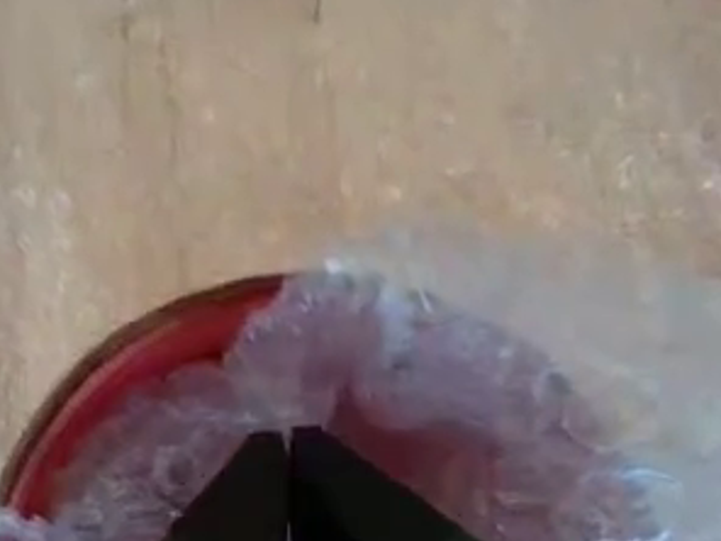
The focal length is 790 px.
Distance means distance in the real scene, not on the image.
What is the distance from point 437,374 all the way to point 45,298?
0.129 m

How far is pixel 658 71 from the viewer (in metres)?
0.232

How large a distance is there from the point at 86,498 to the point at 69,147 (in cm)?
13.3

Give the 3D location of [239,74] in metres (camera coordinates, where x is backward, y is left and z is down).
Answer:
(-0.220, 0.034, -0.054)

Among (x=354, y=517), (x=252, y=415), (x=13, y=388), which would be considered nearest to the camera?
(x=354, y=517)

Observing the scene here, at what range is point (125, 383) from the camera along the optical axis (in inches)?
4.26

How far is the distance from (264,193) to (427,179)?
44 millimetres

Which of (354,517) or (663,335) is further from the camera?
(663,335)

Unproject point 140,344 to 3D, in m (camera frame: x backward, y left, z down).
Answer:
(-0.109, 0.032, 0.011)

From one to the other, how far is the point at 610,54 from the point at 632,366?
0.279 ft

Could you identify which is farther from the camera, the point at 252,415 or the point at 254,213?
the point at 254,213

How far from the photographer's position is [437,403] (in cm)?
11.4

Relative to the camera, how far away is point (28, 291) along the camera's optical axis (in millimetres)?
201

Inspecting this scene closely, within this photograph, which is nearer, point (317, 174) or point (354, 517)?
point (354, 517)

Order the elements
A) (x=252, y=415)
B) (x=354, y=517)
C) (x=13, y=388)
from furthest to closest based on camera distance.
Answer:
(x=13, y=388), (x=252, y=415), (x=354, y=517)

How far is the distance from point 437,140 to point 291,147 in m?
0.039

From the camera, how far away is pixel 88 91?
0.215m

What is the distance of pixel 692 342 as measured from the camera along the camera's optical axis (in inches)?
8.33

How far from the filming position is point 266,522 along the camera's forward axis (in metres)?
0.073

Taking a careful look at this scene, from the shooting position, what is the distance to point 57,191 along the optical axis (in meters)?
0.208

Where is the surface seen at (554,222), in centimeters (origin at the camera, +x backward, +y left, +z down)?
(-22.0, -4.9, -1.2)

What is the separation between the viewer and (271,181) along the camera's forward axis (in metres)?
0.215

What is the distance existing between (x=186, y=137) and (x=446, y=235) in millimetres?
75
